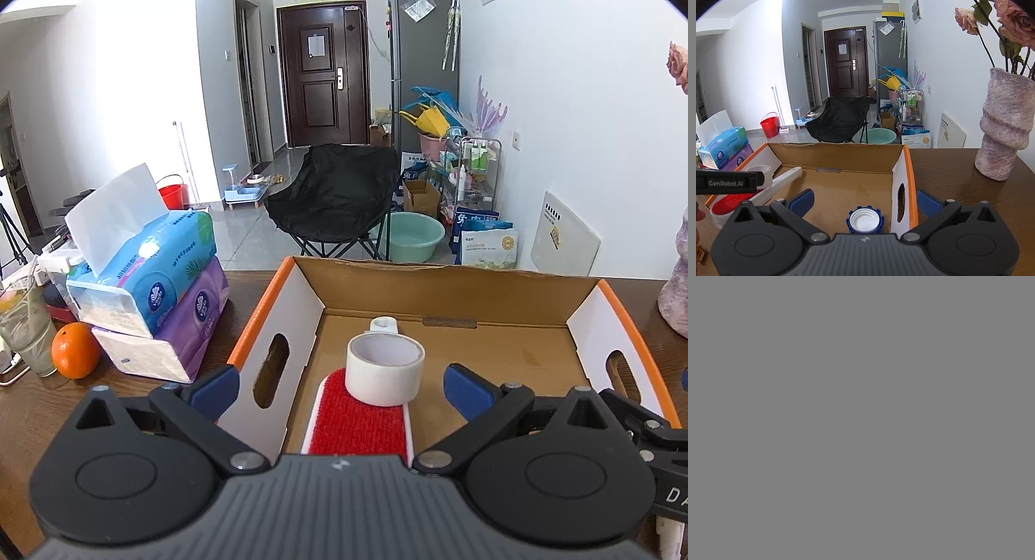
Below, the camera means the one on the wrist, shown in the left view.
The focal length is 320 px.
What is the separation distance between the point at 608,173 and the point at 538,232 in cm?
50.6

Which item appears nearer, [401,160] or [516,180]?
[516,180]

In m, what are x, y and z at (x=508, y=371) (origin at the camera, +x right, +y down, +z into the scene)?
(0.154, 0.078, 0.264)

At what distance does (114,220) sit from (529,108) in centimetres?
162.3

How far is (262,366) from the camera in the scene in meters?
0.225

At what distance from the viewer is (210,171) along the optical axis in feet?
7.641

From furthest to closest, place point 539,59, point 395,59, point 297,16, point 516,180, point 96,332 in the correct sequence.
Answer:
1. point 297,16
2. point 395,59
3. point 516,180
4. point 539,59
5. point 96,332

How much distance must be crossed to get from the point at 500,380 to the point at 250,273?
12.72 inches

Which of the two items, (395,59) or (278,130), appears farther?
(278,130)

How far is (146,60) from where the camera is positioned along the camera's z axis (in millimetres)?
1692

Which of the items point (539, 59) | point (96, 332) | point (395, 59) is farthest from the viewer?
point (395, 59)

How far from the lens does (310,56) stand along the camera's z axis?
3.467m

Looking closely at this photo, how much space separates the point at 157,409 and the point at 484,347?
28.8 centimetres

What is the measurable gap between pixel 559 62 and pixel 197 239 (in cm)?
140.5

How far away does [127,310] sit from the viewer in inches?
8.22

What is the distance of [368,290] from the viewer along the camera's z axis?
0.314 meters

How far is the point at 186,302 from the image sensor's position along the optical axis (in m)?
0.273

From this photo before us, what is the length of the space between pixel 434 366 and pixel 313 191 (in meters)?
1.338

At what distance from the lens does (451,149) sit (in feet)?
5.663

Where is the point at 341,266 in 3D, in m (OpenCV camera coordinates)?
(-0.001, -0.020, 0.303)

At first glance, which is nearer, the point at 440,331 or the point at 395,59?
the point at 440,331

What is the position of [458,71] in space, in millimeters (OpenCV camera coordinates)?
(956, -1785, 2104)

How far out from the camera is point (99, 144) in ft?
6.898
